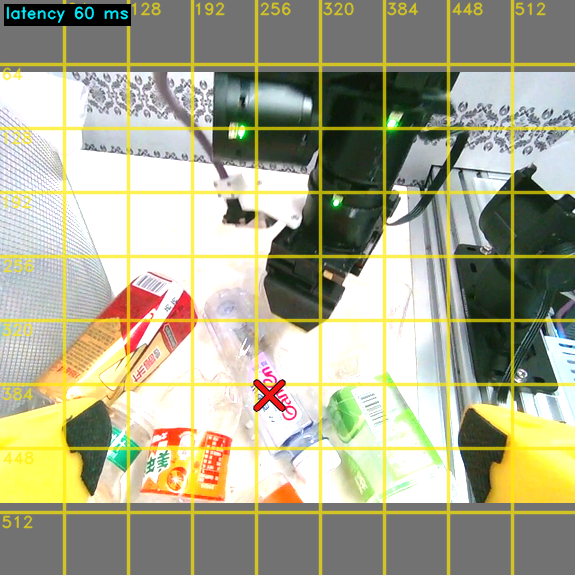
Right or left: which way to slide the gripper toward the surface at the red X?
Left

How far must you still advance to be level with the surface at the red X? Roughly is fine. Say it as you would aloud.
Fourteen centimetres

